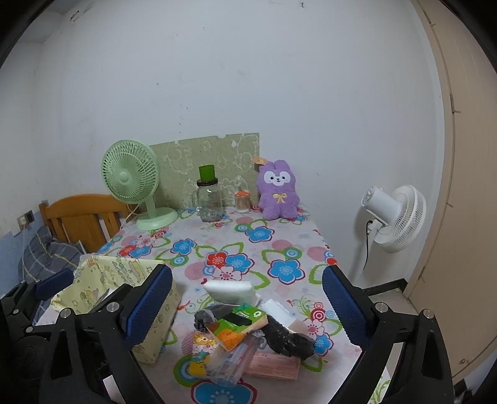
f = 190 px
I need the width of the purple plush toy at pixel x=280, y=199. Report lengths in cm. 12.1 cm
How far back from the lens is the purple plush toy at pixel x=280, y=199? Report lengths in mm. 615 mm
